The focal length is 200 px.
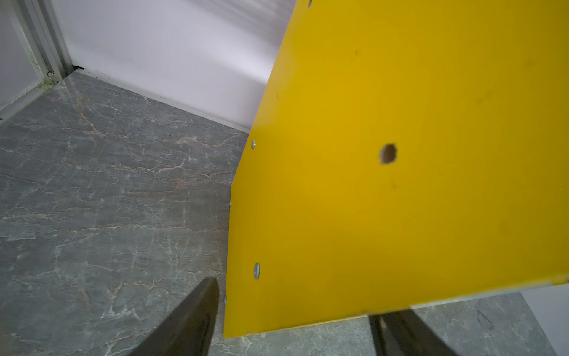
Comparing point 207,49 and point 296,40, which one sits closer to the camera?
point 296,40

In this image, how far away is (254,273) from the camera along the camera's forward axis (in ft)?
0.525

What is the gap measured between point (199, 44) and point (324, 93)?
0.342m

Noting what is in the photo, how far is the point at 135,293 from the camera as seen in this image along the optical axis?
0.222 meters

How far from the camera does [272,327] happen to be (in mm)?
118

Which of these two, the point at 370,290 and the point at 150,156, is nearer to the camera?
the point at 370,290

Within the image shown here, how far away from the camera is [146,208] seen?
10.77 inches

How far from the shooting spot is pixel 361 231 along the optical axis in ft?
0.226

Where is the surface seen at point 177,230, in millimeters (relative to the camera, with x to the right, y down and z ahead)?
(-152, 70, 275)

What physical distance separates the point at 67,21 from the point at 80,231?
0.325m

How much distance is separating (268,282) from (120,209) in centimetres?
24.4

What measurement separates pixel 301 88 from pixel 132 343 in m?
0.278

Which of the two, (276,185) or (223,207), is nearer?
(276,185)

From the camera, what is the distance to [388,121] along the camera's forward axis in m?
0.066

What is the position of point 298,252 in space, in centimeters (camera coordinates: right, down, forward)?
(0.5, 3.7, 10.4)

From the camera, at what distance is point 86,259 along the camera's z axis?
22.1 centimetres

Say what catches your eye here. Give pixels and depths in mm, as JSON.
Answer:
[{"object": "yellow side panel", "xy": [384, 200], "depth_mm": 62}]

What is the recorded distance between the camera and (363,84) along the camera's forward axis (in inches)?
3.11
